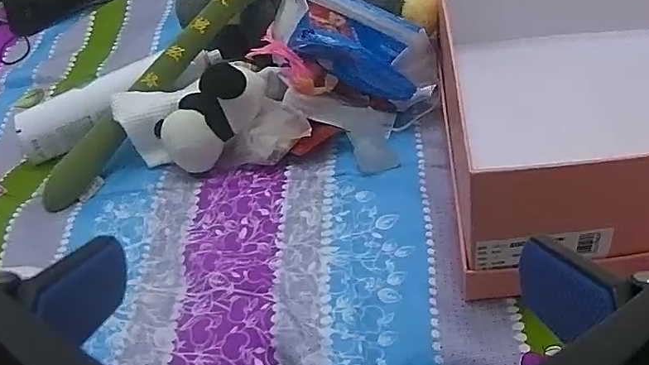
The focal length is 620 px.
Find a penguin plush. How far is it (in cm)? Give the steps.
Pixel: (223, 108)
Opposite edges: (190, 92), (236, 135)
Size in pixels = √((236 - 190)² + (135 - 92)²) = 63 px
Real size ≈ 5.6 cm
Depth = focal length × real size / size in pixels = 620 × 5.6 / 63 = 55.1 cm
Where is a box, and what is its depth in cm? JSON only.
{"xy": [637, 108], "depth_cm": 53.6}
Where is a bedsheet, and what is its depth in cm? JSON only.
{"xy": [302, 283], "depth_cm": 43.6}
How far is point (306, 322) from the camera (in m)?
0.41
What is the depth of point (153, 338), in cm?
41.1
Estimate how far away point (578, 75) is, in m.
0.59
